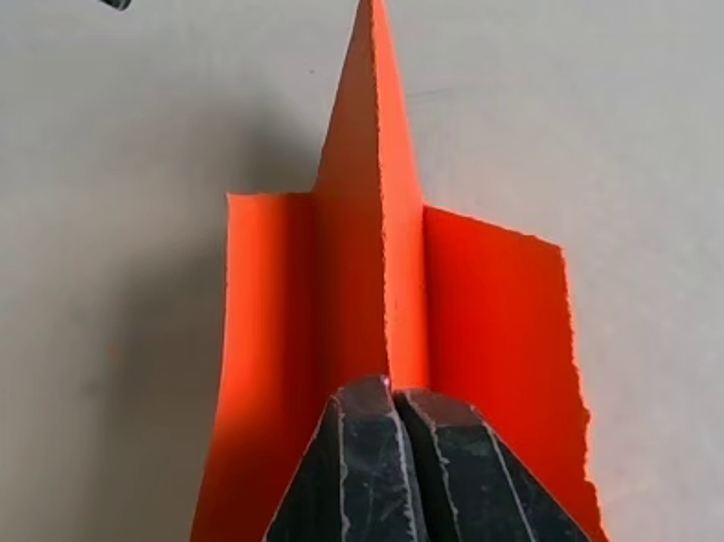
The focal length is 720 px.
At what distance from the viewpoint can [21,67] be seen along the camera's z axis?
19.7 centimetres

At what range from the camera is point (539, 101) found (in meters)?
0.21

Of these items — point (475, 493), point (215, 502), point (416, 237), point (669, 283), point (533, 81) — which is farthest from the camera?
point (533, 81)

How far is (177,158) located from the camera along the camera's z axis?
184 millimetres

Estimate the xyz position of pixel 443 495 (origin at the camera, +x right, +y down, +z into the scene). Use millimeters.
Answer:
(8, 21, 67)

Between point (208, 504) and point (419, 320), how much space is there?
0.05 metres

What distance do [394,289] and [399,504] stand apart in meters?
0.06

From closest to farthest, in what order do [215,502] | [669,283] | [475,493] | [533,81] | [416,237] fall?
[475,493]
[215,502]
[416,237]
[669,283]
[533,81]

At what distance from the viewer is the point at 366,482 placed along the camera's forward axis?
2.63 inches

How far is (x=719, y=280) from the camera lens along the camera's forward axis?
0.572 ft

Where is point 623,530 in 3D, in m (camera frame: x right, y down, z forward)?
(0.050, 0.049, 0.135)

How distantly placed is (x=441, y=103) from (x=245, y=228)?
0.289 feet

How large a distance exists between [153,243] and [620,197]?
0.386ft

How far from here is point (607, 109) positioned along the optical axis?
0.677 feet

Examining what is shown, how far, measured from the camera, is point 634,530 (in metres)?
0.14

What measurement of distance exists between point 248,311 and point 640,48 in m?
0.16

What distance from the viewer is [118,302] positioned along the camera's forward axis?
0.519ft

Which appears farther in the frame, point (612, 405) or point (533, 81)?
point (533, 81)

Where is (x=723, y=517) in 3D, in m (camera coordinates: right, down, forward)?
(0.071, 0.048, 0.138)

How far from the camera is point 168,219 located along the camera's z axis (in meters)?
0.17

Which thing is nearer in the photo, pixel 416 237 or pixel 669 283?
pixel 416 237

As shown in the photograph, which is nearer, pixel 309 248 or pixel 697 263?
pixel 309 248

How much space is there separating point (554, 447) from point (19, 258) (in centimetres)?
12.3
